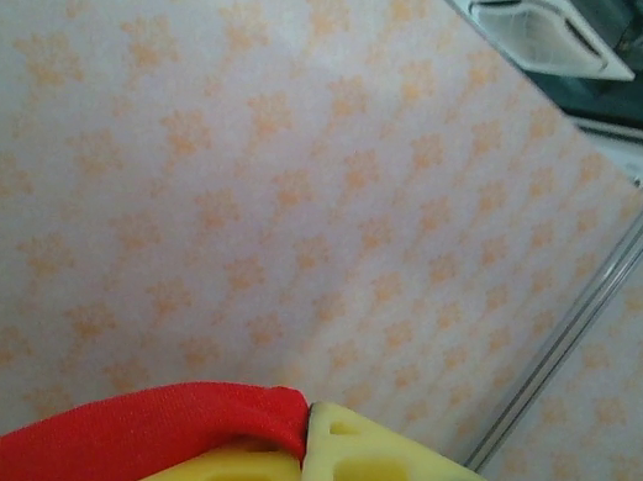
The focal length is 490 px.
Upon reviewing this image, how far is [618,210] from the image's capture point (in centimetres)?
84.3

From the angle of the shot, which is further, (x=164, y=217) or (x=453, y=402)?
(x=453, y=402)

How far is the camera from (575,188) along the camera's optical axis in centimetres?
77.9

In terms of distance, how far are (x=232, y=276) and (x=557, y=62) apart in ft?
10.85

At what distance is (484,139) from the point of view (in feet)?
2.21

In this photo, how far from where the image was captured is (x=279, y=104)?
0.54 m

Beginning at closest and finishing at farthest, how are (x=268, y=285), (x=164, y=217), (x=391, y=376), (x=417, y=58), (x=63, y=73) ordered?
(x=63, y=73) < (x=164, y=217) < (x=417, y=58) < (x=268, y=285) < (x=391, y=376)

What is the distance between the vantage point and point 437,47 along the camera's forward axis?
0.59m

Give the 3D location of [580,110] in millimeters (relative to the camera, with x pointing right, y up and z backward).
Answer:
(2131, 1070, -4111)

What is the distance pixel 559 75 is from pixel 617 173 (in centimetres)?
393.9

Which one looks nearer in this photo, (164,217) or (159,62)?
(159,62)

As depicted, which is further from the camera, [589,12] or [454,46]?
[589,12]

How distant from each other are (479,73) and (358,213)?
0.762ft

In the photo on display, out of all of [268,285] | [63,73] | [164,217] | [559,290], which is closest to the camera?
[63,73]

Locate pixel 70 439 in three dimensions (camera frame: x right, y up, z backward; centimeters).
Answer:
(-4.3, -3.4, -8.0)

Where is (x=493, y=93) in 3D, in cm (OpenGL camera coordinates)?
(22.3, 19.2, -64.6)

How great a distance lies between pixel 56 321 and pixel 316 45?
1.390ft

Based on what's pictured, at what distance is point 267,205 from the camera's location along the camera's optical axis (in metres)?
0.58

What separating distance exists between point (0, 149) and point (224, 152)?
21.7 cm

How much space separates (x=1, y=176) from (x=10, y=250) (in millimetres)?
79

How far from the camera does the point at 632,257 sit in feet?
2.85

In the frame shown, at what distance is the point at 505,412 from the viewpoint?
3.065 ft

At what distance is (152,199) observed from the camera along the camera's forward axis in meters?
0.52
